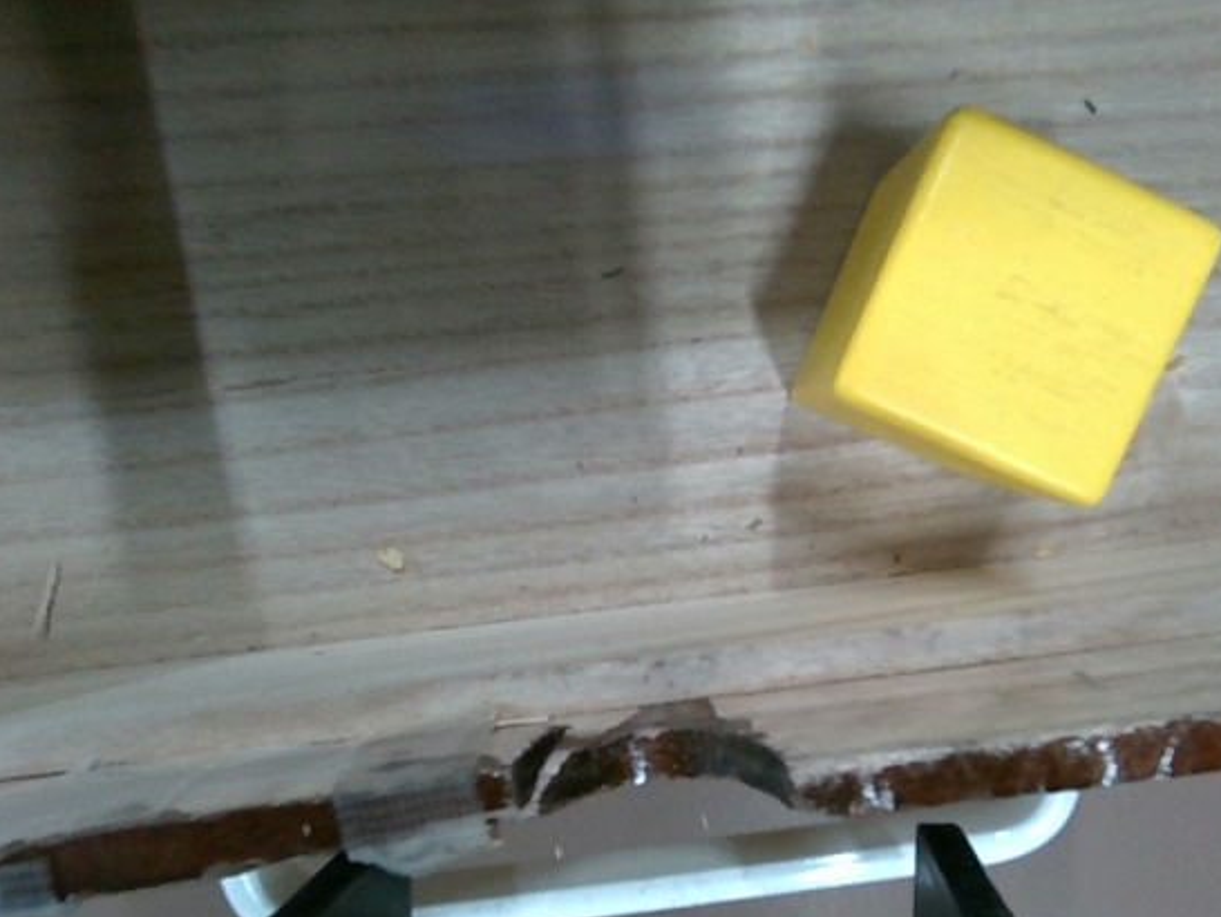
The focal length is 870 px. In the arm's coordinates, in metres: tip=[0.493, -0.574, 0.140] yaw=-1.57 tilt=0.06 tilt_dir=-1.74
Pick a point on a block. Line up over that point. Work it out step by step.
Block: at (1018, 287)
Where the gripper would land: (662, 753)
Gap right in the picture ≈ 0.072 m
Gap up in the picture ≈ 0.110 m
Picture right, in the arm's axes = (cos(yaw), sin(yaw)) = (cos(-1.57), sin(-1.57)) = (0.001, -1.000)
Picture up, in the arm's axes = (-sin(yaw), cos(yaw)) = (1.000, 0.001)
Move = gap right * picture right + gap up * picture up = 0.072 * (0.001, -1.000) + 0.110 * (1.000, 0.001) = (0.110, -0.072) m
Goal = tip + move = (0.493, -0.574) + (0.110, -0.072) = (0.603, -0.646) m
Length of the move = sqrt(0.110^2 + (-0.072)^2) = 0.131 m
Lined up to begin with (within 0.02 m)? 0.131 >= 0.02, so no
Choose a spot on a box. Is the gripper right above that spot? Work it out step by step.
Box: at (412, 477)
Where the gripper would land: (662, 753)
Gap right in the picture ≈ -0.061 m
Gap up in the picture ≈ 0.074 m
Picture right, in the arm's axes = (cos(yaw), sin(yaw)) = (cos(-1.57), sin(-1.57)) = (0.001, -1.000)
Picture up, in the arm's axes = (-sin(yaw), cos(yaw)) = (1.000, 0.001)
Move = gap right * picture right + gap up * picture up = -0.061 * (0.001, -1.000) + 0.074 * (1.000, 0.001) = (0.074, 0.061) m
Goal = tip + move = (0.493, -0.574) + (0.074, 0.061) = (0.567, -0.513) m
Length of the move = sqrt(0.074^2 + 0.061^2) = 0.096 m
Lined up (within 0.02 m)? 0.096 >= 0.02, so no
